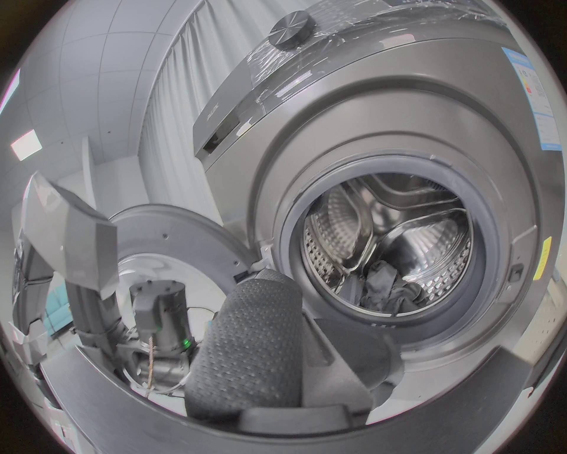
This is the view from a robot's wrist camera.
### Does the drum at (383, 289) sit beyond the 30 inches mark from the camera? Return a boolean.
False

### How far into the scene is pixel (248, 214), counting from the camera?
Approx. 267 millimeters

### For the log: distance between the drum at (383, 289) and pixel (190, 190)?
Approx. 1546 millimeters

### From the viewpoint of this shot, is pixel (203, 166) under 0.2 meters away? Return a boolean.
False

